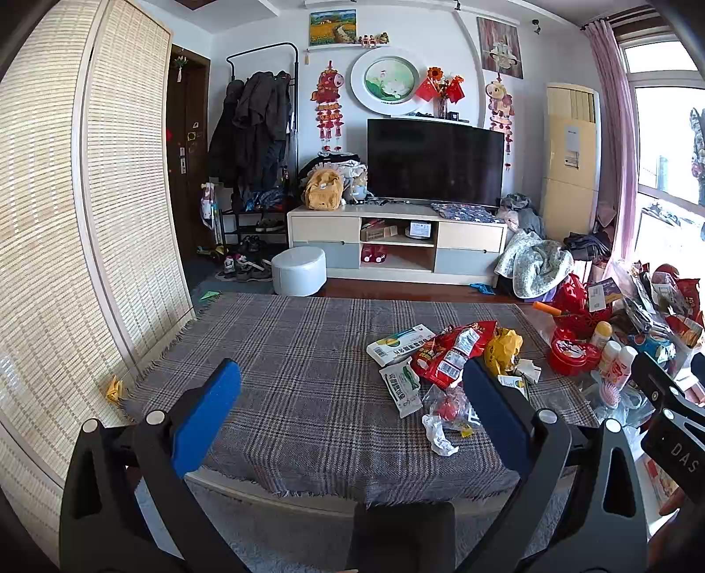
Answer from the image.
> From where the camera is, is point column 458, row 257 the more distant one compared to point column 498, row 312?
yes
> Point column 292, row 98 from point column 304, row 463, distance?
2.33 meters
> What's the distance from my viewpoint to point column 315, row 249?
1.71 meters
